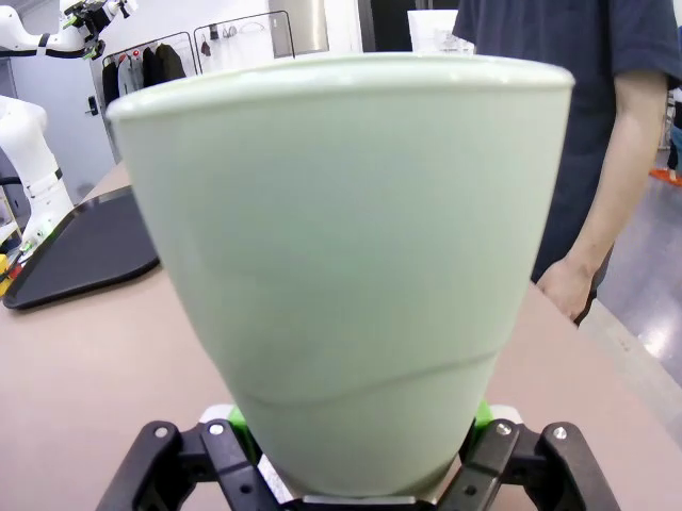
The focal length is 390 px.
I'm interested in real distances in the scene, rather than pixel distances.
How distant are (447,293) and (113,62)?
4.336 m

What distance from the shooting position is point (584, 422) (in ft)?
0.572

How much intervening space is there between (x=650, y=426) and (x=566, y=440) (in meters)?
0.152

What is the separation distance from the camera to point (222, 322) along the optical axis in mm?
60

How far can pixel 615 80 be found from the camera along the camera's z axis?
13.90 inches

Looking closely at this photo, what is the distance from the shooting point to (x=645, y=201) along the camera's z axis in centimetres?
214.8

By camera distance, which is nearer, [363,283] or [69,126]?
[363,283]

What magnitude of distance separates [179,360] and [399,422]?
9.10 inches

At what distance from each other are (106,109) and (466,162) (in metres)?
4.351

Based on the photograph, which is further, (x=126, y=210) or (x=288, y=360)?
(x=126, y=210)

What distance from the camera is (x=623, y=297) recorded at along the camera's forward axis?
1.439 metres

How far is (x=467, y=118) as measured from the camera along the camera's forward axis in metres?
0.041

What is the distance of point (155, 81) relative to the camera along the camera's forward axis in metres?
3.194

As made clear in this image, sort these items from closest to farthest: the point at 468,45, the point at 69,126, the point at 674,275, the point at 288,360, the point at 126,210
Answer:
the point at 288,360
the point at 126,210
the point at 674,275
the point at 468,45
the point at 69,126

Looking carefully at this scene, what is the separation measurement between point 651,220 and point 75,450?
9.334 ft

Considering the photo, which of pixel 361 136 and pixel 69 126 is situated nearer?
pixel 361 136

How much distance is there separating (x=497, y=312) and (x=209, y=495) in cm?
18.4

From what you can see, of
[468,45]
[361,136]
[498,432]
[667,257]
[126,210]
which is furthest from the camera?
[468,45]

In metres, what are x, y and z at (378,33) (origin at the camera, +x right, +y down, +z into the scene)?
(0.423, -2.688, 3.914)

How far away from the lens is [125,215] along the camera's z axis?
0.529 m

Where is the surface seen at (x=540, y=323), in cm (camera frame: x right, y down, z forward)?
(14.1, 4.2, 24.6)

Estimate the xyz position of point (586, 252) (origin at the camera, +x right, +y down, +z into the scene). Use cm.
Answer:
(33.8, -1.5, 45.8)

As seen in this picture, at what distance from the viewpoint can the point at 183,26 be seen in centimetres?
323.2
